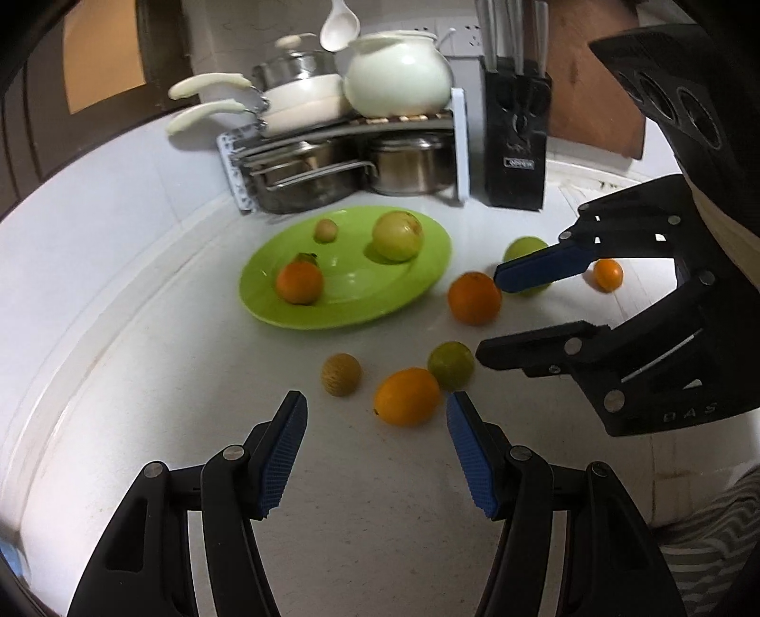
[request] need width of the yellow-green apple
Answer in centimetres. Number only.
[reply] 4.8
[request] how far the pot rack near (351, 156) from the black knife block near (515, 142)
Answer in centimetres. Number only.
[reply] 25.9
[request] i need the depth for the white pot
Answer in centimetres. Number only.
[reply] 26.2
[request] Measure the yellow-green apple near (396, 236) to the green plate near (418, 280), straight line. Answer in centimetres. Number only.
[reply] 4.7
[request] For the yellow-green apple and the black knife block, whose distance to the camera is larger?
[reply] black knife block
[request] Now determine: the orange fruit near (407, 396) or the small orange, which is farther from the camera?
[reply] small orange
